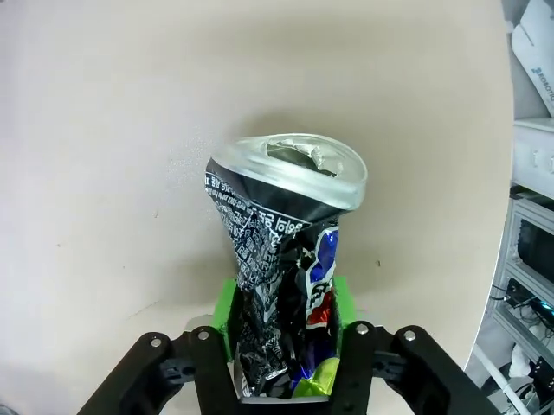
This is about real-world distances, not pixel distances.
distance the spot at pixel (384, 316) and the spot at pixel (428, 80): I get 13.7 cm.
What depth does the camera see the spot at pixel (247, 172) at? I'd say 10.7 cm.
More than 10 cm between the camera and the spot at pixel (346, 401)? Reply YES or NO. NO
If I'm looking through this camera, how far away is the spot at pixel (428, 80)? Its depth is about 13.3 cm.
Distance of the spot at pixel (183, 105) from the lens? It's 12.8 cm away.
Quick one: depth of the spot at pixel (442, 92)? About 13.5 cm from the camera.
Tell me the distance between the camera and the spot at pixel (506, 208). Looks like 16.3 cm.
